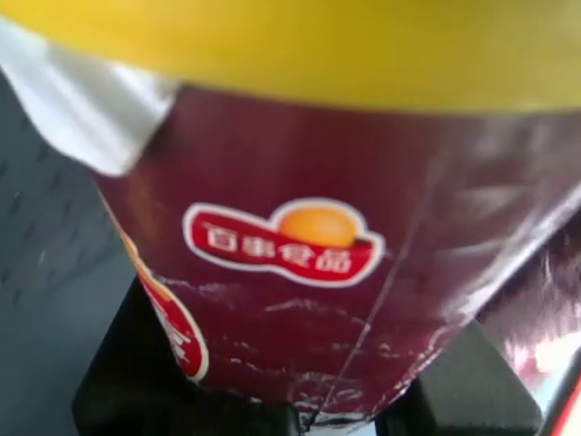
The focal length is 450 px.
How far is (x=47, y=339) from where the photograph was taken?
29.3 cm

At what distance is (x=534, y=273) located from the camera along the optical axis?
0.23 m

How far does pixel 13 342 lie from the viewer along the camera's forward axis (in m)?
0.29

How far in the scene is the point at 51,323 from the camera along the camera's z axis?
0.989ft

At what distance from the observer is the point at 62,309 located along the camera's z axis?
1.012ft

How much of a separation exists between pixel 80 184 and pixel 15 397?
13.8 cm

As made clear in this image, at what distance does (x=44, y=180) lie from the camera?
266 millimetres

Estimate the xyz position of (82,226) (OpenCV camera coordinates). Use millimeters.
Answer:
(-147, 6, 313)

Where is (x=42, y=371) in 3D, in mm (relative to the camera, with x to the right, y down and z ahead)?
(-158, 98, 281)

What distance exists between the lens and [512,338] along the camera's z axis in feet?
0.83

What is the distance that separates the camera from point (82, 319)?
1.006 ft

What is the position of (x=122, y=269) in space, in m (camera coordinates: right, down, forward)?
(-0.125, 0.038, 0.335)

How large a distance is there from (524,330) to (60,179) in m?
0.27

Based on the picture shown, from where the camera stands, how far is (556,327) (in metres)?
0.23

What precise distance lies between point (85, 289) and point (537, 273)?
0.915 feet
